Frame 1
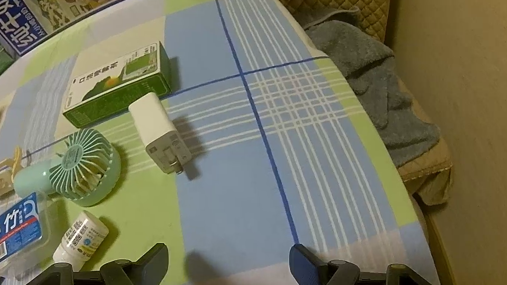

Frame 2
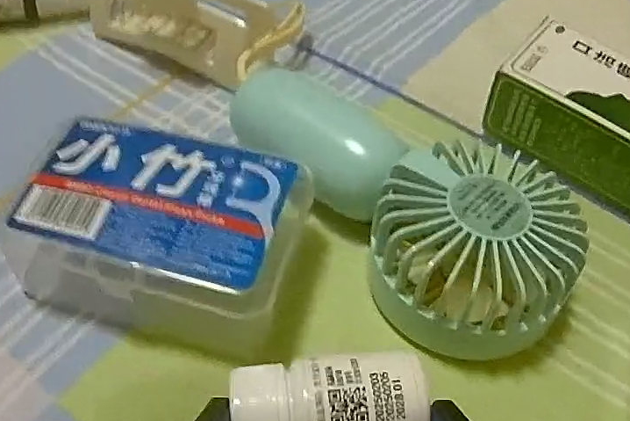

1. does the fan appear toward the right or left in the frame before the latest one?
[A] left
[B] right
[A] left
